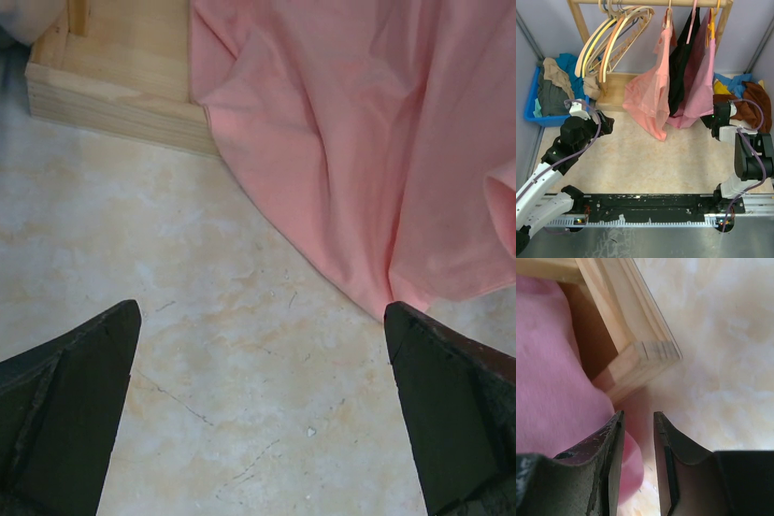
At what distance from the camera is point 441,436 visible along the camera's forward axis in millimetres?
103

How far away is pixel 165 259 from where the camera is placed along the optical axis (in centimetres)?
37.2

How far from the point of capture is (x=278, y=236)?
0.424 metres

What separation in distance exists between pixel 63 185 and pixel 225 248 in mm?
151

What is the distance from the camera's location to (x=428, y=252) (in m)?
0.380

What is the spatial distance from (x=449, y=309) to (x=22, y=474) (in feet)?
1.588

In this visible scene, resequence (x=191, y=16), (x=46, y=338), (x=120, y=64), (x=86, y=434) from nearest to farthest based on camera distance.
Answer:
(x=86, y=434) → (x=46, y=338) → (x=120, y=64) → (x=191, y=16)

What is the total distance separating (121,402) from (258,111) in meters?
0.319

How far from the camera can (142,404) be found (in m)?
0.330

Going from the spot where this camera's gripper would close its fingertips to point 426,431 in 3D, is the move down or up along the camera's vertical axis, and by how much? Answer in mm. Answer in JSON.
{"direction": "down", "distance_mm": 27}

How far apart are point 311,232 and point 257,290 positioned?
8.5 centimetres

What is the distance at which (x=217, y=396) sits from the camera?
354 millimetres

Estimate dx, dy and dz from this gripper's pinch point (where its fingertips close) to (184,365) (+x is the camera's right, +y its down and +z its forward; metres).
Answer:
(-0.063, 0.071, 0.202)

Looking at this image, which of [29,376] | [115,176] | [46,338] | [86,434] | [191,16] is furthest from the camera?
[191,16]

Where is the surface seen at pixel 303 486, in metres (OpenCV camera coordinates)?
(0.039, 0.197, 0.359)

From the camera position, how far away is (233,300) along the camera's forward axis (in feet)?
1.264

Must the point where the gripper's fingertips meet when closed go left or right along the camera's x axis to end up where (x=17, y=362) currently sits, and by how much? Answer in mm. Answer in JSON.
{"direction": "left", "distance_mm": 55}

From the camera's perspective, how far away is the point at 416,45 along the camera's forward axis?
40.1cm

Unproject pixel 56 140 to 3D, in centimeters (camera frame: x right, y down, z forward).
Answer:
(-17.7, -10.3, 36.7)

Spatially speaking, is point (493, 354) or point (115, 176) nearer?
point (493, 354)

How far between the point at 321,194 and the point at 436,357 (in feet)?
1.091

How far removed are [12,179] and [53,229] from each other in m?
0.054

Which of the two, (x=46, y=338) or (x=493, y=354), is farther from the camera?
(x=46, y=338)

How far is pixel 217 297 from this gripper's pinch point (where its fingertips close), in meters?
0.235

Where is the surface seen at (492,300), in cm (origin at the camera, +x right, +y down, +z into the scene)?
(28.9, 5.3, 51.4)

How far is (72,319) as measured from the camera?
12.98 inches

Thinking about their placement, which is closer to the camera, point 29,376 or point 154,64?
point 29,376
